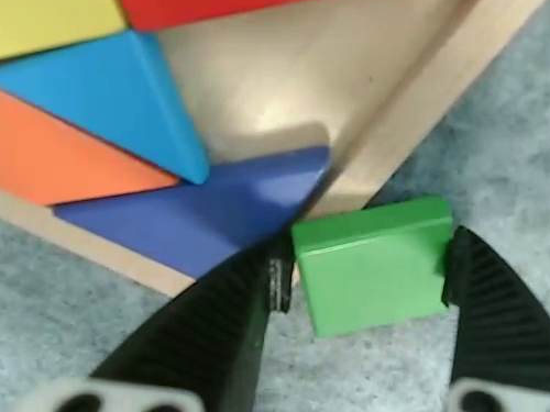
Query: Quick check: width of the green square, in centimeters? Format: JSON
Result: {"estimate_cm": 3}
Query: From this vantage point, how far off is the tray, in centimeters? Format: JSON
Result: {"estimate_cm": 9}
